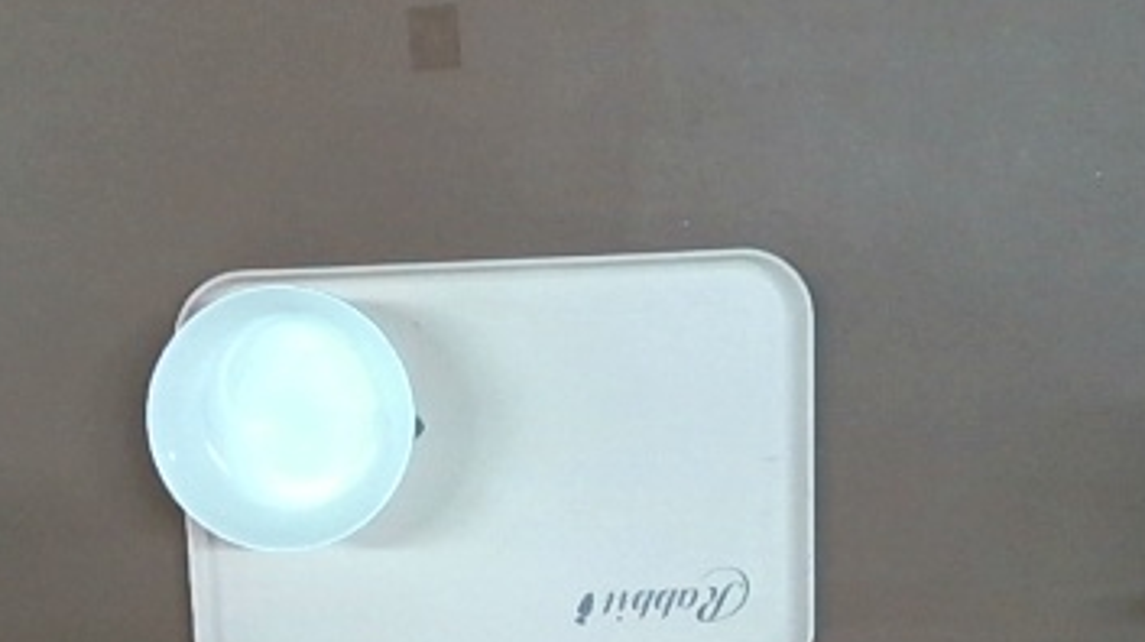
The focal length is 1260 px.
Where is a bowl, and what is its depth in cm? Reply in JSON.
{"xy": [277, 406], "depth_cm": 59.2}
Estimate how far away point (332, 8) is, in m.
0.589
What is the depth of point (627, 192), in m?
0.600
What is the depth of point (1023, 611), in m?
0.625
